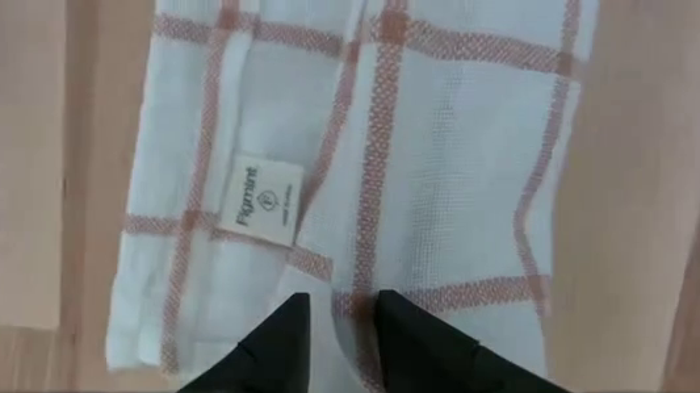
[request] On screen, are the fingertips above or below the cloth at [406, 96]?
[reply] In the photo, the fingertips are below the cloth at [406, 96].
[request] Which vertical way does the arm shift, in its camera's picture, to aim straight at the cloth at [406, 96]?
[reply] Up, in the image.
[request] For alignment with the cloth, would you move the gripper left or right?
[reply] Hmm, right.
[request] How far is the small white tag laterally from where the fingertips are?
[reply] Probably 2.6 cm left.
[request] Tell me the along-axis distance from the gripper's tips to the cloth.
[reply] 1.9 cm from the fingertips.
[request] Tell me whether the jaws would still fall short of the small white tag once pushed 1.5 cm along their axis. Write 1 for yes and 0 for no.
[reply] 1
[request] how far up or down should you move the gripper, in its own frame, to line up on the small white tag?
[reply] Target offset 1.9 cm up.
